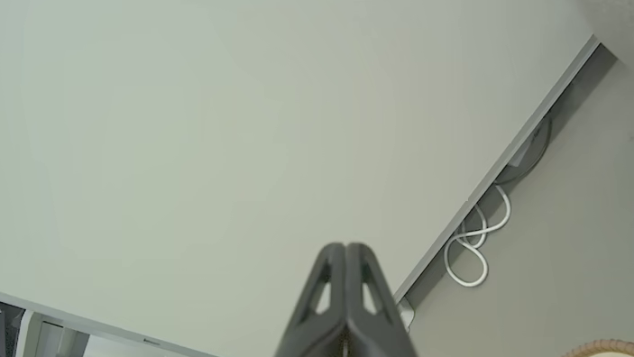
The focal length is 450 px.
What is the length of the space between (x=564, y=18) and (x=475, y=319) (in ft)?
1.674

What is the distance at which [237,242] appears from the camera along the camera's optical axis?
0.824 metres

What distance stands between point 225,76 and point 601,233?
0.594 m

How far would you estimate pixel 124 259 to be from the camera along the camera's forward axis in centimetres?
83.3

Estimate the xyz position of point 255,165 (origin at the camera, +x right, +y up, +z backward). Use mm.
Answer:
(-103, 20, -755)

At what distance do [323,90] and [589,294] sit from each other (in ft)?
1.600

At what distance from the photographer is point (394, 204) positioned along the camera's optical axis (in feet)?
2.621

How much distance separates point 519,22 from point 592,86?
0.196 meters

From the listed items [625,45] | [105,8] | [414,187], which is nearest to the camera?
[625,45]

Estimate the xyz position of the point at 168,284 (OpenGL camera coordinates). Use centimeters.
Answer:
(-29.2, -20.8, -86.5)

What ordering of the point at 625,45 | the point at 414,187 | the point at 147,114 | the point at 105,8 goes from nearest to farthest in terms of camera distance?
the point at 625,45 < the point at 105,8 < the point at 147,114 < the point at 414,187

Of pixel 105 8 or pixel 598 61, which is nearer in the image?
pixel 105 8

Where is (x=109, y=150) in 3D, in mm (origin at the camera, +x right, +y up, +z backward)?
(-331, 43, -737)

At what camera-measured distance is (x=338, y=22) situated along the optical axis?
0.660m

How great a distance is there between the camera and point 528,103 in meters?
0.722

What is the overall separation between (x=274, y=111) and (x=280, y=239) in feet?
0.803

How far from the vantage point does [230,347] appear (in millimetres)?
953

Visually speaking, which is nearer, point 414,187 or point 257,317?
point 414,187

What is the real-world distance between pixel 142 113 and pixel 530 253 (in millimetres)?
661

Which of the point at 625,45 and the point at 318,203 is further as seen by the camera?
the point at 318,203

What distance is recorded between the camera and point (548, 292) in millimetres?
631

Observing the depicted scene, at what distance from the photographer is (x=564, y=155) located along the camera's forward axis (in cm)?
73.0

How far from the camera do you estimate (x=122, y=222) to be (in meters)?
0.798
